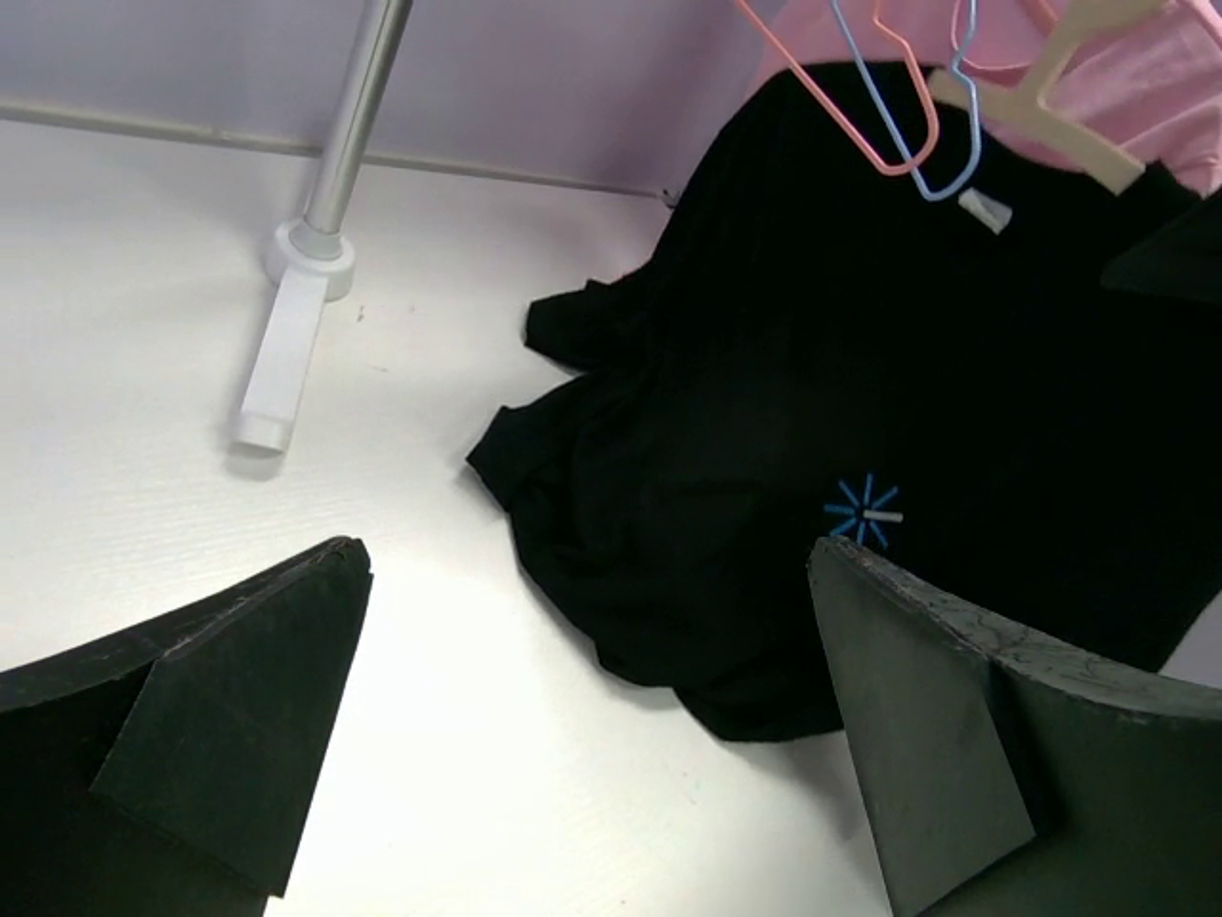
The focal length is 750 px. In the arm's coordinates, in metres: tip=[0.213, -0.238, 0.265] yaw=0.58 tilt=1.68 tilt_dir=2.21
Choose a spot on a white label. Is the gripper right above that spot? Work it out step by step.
White label: pixel (990, 211)
Going straight down, the gripper lands at: (323, 903)
Error right in the image ≈ 0.232 m
Error up in the image ≈ 0.313 m
Image right, in the arm's axes = (cos(yaw), sin(yaw)) = (cos(0.58), sin(0.58)) = (0.836, 0.548)
Image up, in the arm's axes = (-sin(yaw), cos(yaw)) = (-0.548, 0.836)
Move = error right × image right + error up × image up = 0.232 × (0.836, 0.548) + 0.313 × (-0.548, 0.836) = (0.022, 0.389) m
New position = tip + move = (0.213, -0.238) + (0.022, 0.389) = (0.235, 0.151) m
Distance to move = √(0.022² + 0.389²) = 0.390 m
Lined up (within 0.02 m)? 0.390 ≥ 0.02, so no
